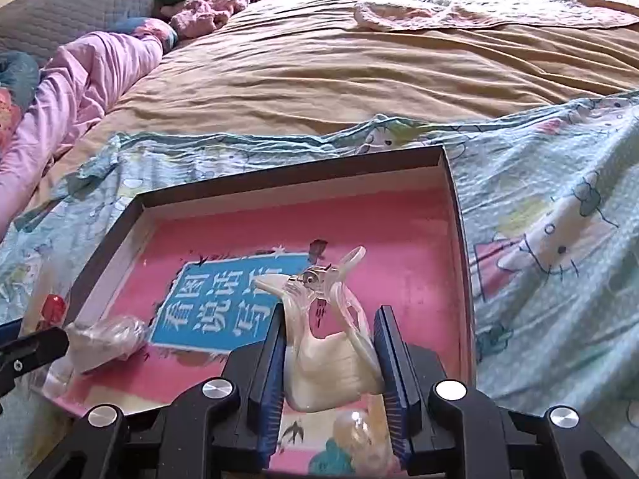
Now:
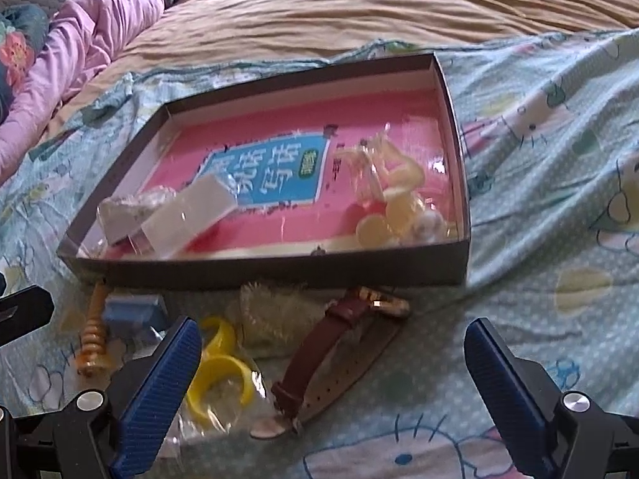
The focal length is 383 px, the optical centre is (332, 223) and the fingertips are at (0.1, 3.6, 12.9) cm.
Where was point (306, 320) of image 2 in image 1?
out of view
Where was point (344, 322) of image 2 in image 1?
out of view
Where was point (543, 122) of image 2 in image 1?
[575, 241]
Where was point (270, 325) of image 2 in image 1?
out of view
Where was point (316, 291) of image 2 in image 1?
out of view
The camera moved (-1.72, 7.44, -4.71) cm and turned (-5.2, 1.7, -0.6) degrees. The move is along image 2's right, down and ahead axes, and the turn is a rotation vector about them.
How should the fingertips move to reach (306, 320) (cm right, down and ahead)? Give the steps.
In image 1: out of view, so can't triangulate
Estimated depth: about 18.7 cm
Right of the camera: about -1.3 cm
Down from the camera: about 4.9 cm
From the fingertips = (right, down, depth) - fingertips = (-1.3, 4.9, 18.7) - (0.1, 3.6, 12.9) = (-1.4, 1.3, 5.8) cm
Would closing now pinch that exact spot? no
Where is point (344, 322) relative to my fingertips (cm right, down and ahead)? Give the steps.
In image 1: out of view, so can't triangulate
Estimated depth: about 16.7 cm
Right of the camera = (x - centre x) * depth / focal length = (344 - 332) * 16.7 / 383 = 0.5 cm
Down from the camera = (y - centre y) * depth / focal length = (322 - 223) * 16.7 / 383 = 4.3 cm
From the fingertips = (right, down, depth) - fingertips = (0.5, 4.3, 16.7) - (0.1, 3.6, 12.9) = (0.4, 0.7, 3.8) cm
Would closing now pinch that exact spot? no
